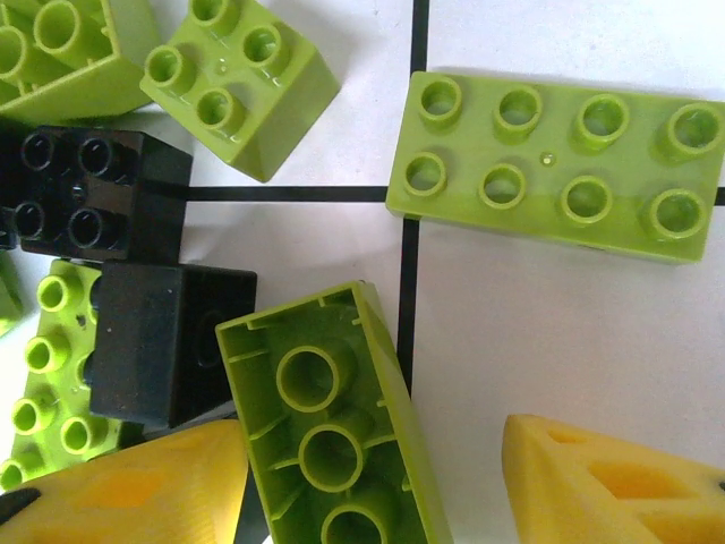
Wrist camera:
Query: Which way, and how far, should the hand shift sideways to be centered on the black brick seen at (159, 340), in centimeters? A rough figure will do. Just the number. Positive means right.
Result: -4
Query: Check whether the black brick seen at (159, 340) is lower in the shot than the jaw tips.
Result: no
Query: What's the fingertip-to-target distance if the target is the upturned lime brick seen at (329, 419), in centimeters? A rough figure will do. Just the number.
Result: 1
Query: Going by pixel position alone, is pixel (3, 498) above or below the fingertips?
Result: below
